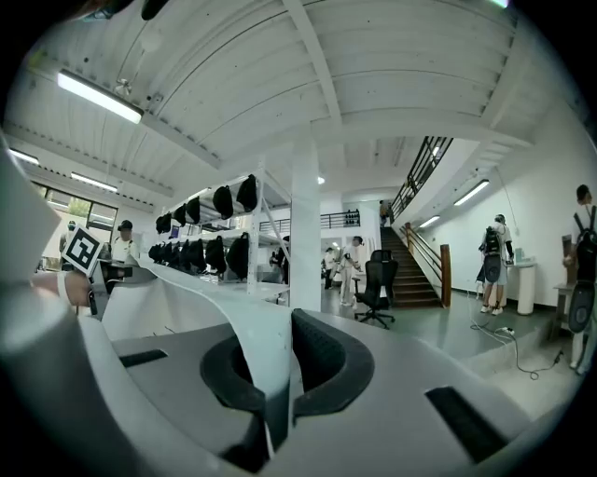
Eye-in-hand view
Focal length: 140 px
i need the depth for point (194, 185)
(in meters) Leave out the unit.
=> 2.33
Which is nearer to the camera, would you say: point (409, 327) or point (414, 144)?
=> point (409, 327)
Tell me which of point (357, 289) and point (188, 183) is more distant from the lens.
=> point (188, 183)
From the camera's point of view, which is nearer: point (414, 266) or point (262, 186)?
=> point (262, 186)
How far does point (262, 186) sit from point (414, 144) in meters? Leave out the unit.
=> 6.23
